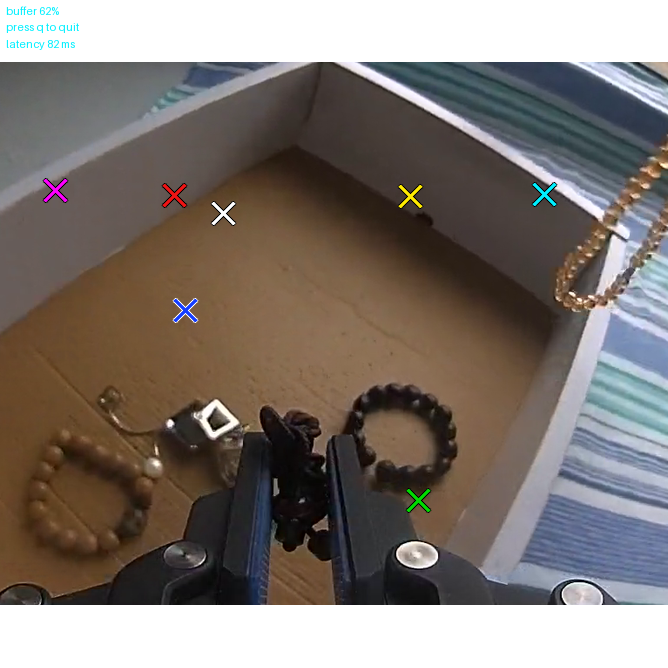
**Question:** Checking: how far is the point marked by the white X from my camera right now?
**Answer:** 40.9 centimetres

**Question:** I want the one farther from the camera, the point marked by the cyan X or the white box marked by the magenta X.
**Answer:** the point marked by the cyan X

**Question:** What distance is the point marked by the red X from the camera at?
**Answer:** 37.7 centimetres

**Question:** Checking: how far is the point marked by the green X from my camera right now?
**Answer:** 31.0 centimetres

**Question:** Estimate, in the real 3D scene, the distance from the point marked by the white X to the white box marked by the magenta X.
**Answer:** 16.0 centimetres

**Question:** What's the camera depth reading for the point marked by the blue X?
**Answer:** 34.6 centimetres

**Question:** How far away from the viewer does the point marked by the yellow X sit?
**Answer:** 46.2 centimetres

